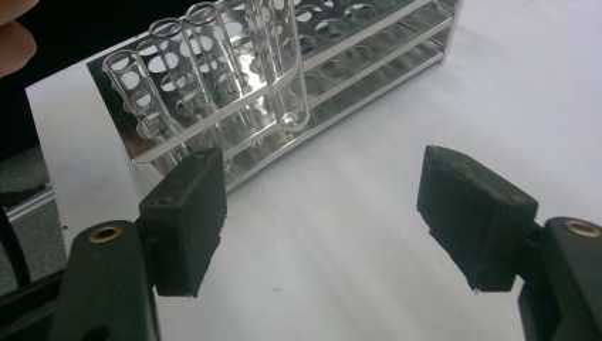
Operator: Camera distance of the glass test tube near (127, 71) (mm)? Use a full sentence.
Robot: The estimated depth of the glass test tube near (127, 71) from the camera is 136 mm.
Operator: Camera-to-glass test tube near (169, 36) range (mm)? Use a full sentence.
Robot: Relative to the camera, the glass test tube near (169, 36) sits at a depth of 137 mm.
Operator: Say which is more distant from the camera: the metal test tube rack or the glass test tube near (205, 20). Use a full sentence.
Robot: Seen from the camera, of the metal test tube rack and the glass test tube near (205, 20) the further one is the metal test tube rack.
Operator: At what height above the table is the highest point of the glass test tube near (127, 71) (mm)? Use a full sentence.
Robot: Measured up from the table, the highest point of the glass test tube near (127, 71) is at 106 mm.
